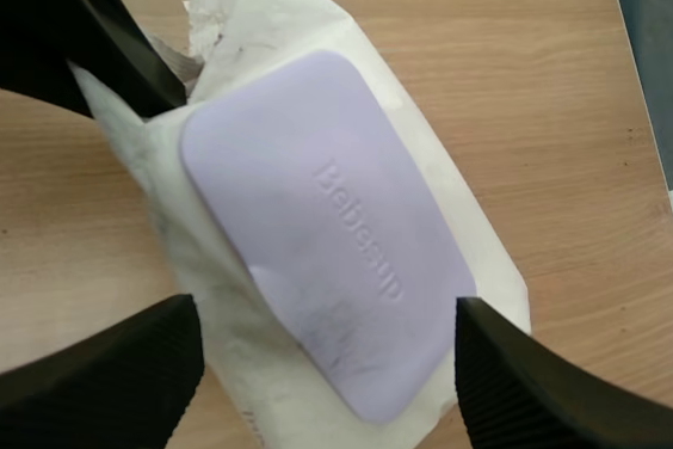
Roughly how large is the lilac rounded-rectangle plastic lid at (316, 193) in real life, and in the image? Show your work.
Physical size ≈ 10.9 cm
Endpoints: (249, 84), (429, 376)
Size in the image = √((429 − 249)² + (376 − 84)²) = 343 px
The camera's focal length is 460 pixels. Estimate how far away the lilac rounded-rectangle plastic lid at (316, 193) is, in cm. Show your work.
Depth = focal length × physical size ÷ size in the image = 460 × 10.9 ÷ 343 = 14.6 cm
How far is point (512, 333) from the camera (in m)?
0.092
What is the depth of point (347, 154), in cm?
14.7
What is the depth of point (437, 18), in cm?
27.9
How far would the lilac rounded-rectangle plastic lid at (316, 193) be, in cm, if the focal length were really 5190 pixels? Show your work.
Depth = focal length × physical size ÷ size in the image = 5190 × 10.9 ÷ 343 = 164.9 cm
